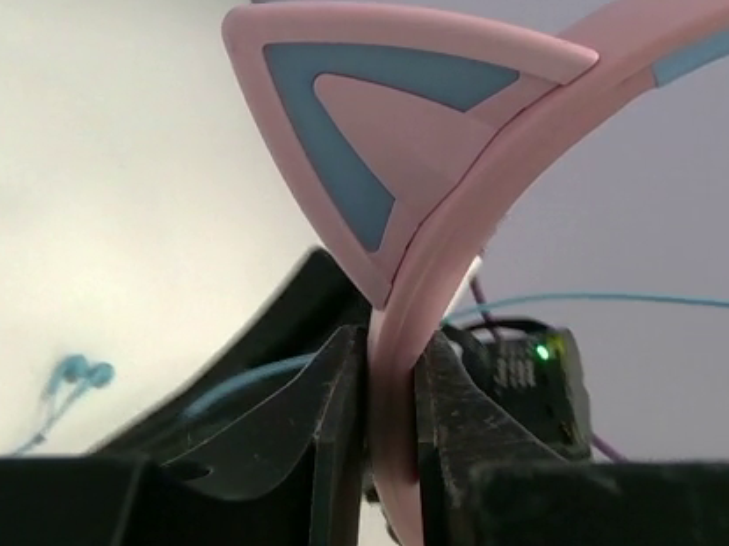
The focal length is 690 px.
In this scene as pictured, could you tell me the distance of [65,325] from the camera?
0.49 meters

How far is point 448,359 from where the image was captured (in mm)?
122

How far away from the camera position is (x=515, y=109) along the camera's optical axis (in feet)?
0.32

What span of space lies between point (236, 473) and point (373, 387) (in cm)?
5.1

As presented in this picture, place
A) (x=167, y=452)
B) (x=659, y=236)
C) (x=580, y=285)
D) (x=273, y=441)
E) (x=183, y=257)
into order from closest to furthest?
(x=273, y=441), (x=167, y=452), (x=183, y=257), (x=659, y=236), (x=580, y=285)

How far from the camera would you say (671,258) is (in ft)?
2.19

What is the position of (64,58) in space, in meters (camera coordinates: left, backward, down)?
(0.230, -0.543, -0.165)

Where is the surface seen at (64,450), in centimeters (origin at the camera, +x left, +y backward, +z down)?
(19.5, -46.2, 11.5)

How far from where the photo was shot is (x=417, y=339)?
0.387ft

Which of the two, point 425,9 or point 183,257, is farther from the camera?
point 183,257

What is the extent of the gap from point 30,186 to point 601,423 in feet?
1.94

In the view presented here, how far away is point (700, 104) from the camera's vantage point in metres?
0.63

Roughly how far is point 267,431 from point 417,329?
3.5 centimetres

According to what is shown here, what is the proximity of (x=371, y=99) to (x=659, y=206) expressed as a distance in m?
0.64

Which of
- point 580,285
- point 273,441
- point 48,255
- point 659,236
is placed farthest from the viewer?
point 580,285

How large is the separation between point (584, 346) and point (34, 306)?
1.726 ft

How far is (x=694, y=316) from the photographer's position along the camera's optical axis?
0.67 meters

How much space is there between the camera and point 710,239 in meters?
0.65

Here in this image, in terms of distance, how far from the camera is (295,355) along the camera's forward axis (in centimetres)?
25.8

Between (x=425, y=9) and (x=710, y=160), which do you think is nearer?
(x=425, y=9)

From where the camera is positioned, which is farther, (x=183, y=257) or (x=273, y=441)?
(x=183, y=257)

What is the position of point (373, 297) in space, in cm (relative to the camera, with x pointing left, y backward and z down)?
(-0.2, -11.8, 0.4)

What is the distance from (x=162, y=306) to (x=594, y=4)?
503mm
